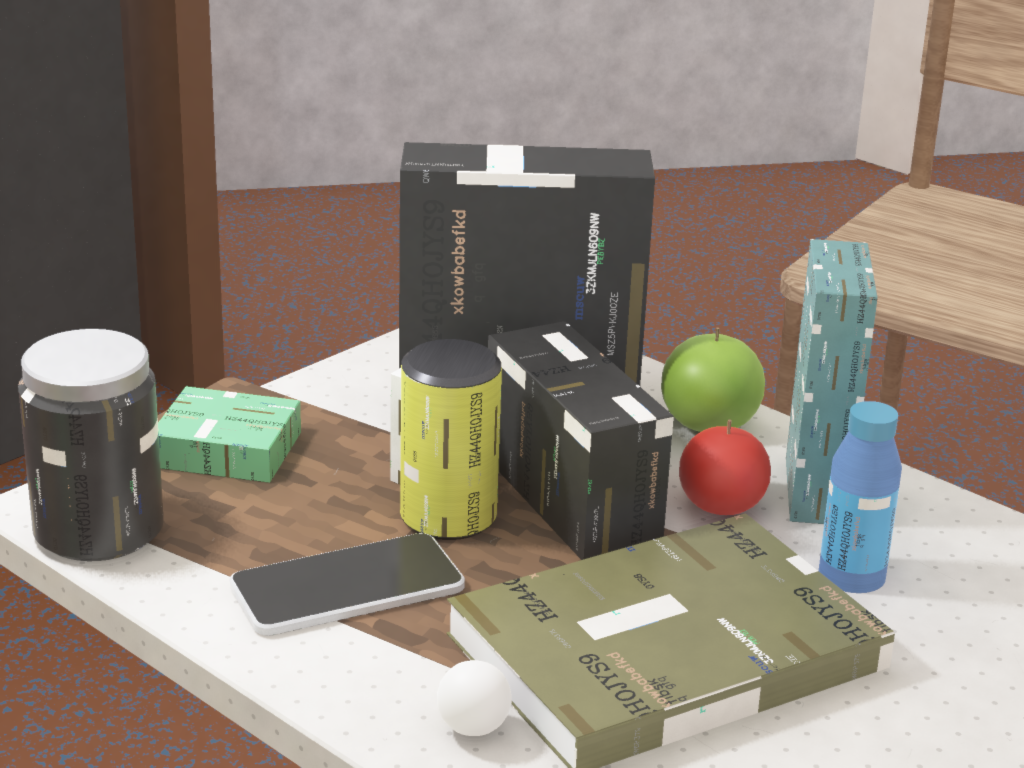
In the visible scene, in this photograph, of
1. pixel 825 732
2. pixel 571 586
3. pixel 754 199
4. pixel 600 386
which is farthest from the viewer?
pixel 754 199

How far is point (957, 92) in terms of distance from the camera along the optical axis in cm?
395.6

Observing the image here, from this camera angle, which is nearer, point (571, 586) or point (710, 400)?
point (571, 586)

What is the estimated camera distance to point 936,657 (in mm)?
1176

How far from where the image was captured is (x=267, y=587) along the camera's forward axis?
3.951ft

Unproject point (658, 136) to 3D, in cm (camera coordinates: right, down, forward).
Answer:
(29.7, -50.2, 385.6)

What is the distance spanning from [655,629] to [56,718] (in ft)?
4.162

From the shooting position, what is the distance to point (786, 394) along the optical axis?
2.349 m

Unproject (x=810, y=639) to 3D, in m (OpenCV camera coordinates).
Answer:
(0.179, 0.153, 1.142)

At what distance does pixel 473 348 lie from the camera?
4.135 feet

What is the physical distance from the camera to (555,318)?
1376 mm

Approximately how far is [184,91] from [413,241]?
1444 millimetres

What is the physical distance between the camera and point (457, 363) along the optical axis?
1240mm

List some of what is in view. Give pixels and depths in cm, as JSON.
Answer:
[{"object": "book", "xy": [667, 639], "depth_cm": 113.7}]

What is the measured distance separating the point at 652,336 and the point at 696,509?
1877 millimetres

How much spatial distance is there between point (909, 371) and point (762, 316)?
0.292 meters

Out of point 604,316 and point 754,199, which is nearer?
point 604,316

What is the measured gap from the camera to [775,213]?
3.696m
